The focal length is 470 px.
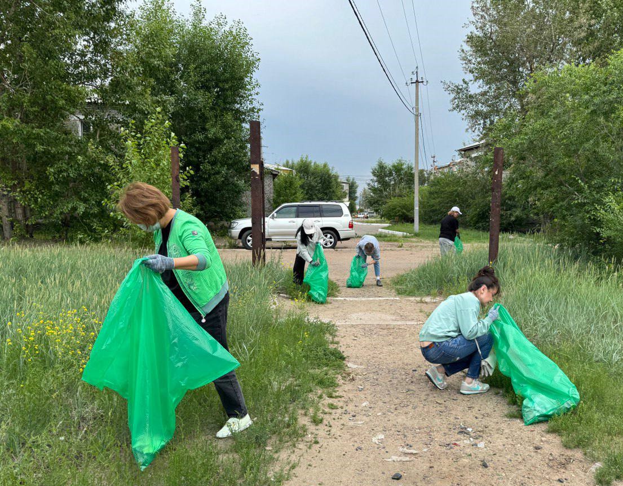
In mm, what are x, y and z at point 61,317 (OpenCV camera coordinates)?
(-2222, 665, 4191)

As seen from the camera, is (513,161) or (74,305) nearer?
(74,305)

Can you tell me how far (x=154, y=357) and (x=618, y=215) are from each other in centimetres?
770

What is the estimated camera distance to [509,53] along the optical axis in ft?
75.0

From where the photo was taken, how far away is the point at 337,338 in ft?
19.1

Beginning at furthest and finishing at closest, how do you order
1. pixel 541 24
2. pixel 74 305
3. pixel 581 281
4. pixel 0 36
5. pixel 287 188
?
pixel 287 188, pixel 541 24, pixel 0 36, pixel 581 281, pixel 74 305

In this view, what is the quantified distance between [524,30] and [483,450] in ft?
77.2

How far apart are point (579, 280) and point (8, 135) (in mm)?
14141

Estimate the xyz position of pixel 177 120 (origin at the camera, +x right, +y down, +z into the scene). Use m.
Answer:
(-5.64, -5.18, 19.89)

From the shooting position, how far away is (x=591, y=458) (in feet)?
9.63

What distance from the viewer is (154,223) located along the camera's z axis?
2.92 metres

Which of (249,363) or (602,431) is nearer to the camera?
(602,431)

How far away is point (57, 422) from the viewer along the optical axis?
2.97 meters

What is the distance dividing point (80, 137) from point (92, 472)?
565 inches

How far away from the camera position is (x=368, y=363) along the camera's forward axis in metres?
4.99

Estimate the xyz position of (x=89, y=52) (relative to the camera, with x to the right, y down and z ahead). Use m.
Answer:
(-7.05, -6.04, 14.96)

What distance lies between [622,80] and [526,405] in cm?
755

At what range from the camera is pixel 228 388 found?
3105 millimetres

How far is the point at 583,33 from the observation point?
66.3ft

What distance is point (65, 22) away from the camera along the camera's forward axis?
1316 cm

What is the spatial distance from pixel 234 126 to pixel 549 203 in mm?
14038

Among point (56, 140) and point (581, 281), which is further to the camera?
point (56, 140)

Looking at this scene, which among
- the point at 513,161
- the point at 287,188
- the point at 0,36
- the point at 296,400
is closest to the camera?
the point at 296,400
